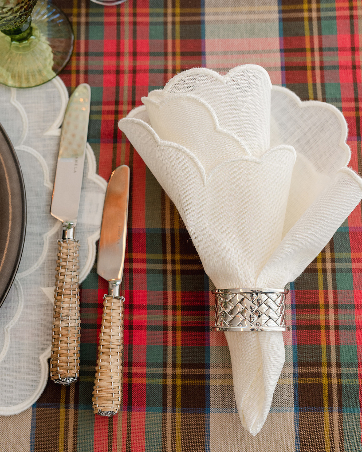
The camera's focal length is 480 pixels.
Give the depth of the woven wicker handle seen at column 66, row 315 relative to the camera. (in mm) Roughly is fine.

370

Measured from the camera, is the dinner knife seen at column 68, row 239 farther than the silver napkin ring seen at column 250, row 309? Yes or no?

yes

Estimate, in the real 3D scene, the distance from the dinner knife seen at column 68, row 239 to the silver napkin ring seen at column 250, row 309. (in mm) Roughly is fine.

156

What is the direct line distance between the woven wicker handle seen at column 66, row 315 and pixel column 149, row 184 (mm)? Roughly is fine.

128

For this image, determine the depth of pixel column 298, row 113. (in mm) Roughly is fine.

381

